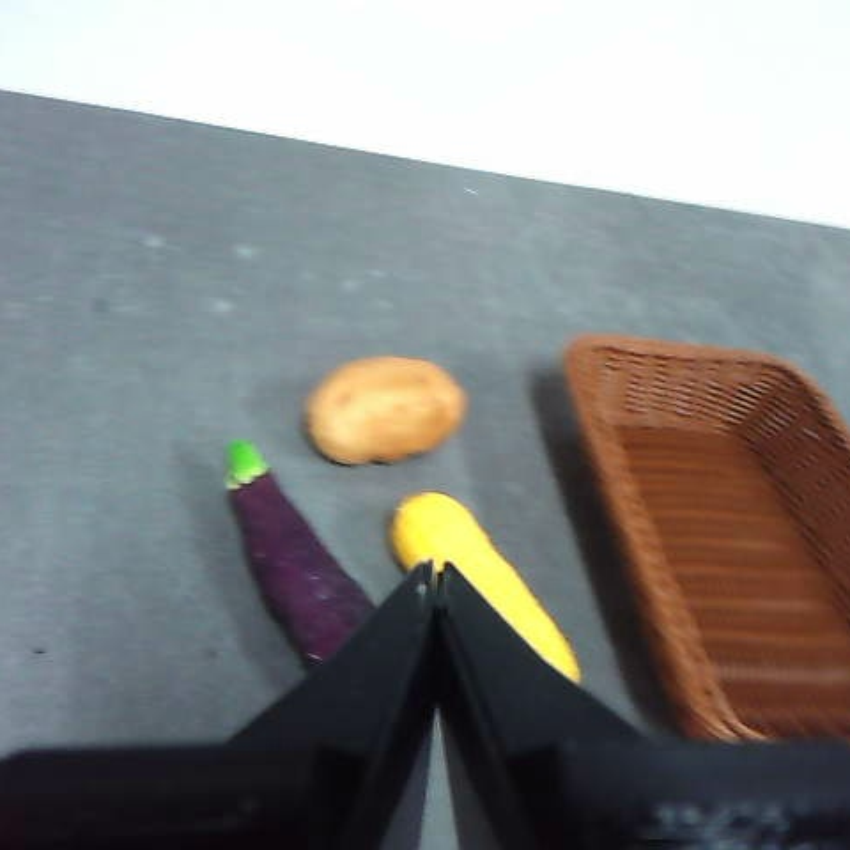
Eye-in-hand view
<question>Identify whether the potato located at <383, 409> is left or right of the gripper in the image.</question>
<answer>left</answer>
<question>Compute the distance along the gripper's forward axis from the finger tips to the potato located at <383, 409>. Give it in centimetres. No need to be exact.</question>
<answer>31 centimetres</answer>
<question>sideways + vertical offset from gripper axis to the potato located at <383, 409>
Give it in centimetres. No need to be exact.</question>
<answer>left 3 centimetres; down 8 centimetres</answer>
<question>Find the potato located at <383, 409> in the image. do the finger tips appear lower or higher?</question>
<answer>lower</answer>
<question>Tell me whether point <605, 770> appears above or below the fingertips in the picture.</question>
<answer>below</answer>
